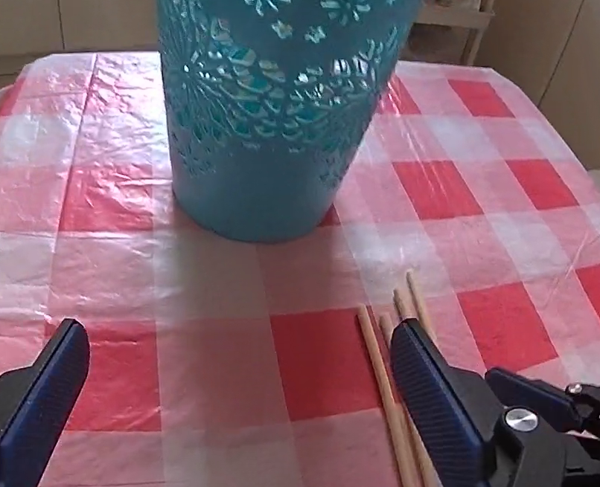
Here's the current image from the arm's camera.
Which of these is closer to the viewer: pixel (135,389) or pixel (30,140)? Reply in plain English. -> Pixel (135,389) is closer to the camera.
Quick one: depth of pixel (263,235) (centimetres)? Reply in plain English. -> Roughly 25.1 cm from the viewpoint.
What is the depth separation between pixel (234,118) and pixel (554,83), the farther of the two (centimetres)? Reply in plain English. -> I'd say 71.6 cm.
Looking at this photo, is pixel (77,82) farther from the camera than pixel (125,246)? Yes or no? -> yes
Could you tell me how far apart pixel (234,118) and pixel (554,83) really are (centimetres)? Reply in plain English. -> Approximately 100.1 cm.
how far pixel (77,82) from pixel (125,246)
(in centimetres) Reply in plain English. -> About 17.5 cm, straight-line.
